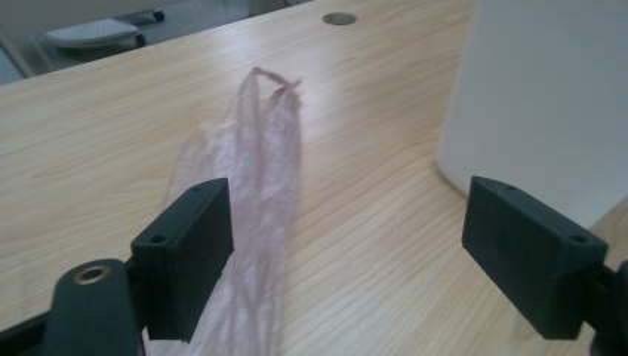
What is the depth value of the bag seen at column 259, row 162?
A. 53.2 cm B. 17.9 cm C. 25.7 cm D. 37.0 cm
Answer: C.
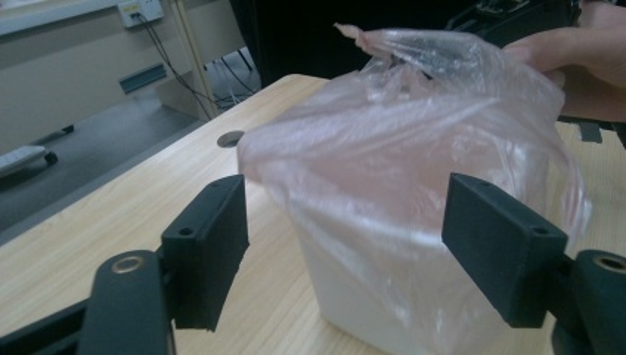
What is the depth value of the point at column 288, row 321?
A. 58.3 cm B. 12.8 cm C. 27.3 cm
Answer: C.
